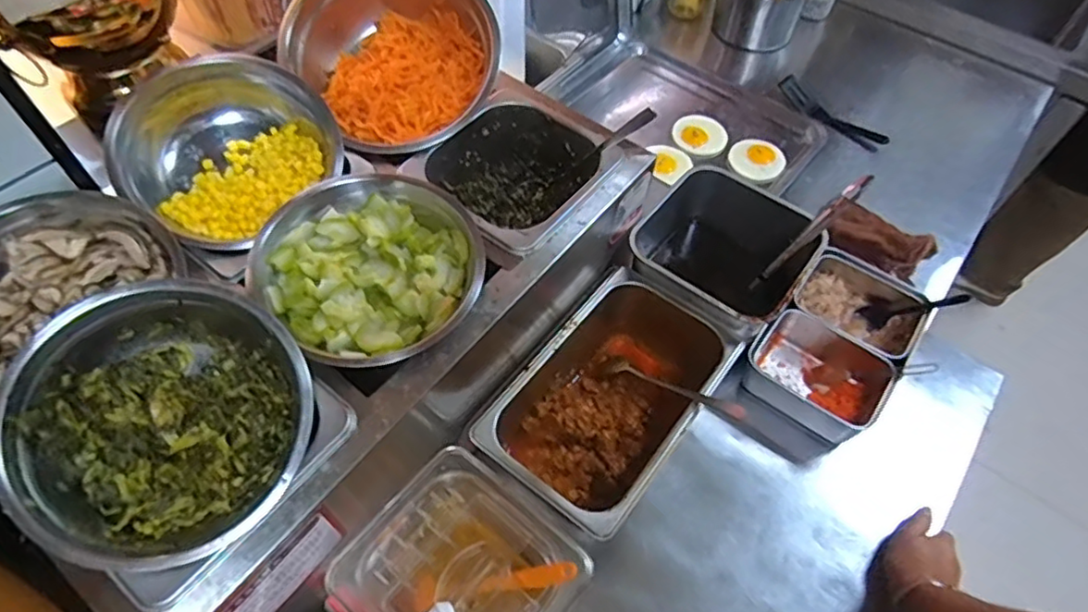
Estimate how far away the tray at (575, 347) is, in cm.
66.2
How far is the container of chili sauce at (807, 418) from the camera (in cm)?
72.6
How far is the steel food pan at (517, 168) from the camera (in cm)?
64.2
